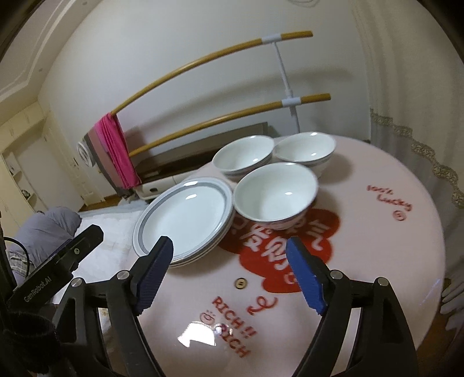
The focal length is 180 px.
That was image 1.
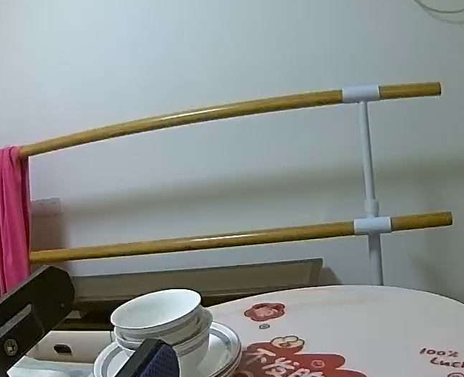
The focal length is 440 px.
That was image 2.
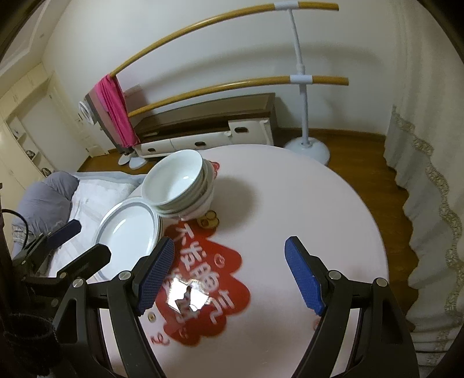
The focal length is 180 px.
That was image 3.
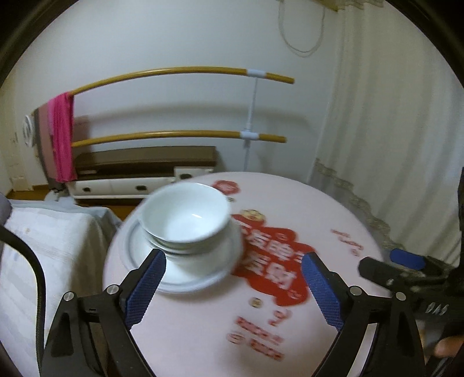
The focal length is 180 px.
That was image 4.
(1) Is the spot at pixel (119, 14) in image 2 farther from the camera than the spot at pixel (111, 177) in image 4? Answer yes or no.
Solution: Yes
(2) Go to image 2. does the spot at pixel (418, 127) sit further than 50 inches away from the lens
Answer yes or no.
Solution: Yes
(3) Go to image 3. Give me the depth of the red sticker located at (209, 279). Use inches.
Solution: Approx. 9.5 inches
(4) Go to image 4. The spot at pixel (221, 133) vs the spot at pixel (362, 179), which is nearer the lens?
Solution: The spot at pixel (362, 179)
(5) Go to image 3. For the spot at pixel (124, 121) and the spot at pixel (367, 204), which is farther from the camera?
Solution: The spot at pixel (124, 121)
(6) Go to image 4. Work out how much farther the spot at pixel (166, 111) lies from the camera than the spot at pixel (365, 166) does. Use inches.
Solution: Approx. 16.3 inches
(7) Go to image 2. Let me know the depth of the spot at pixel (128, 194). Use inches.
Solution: Approx. 78.4 inches
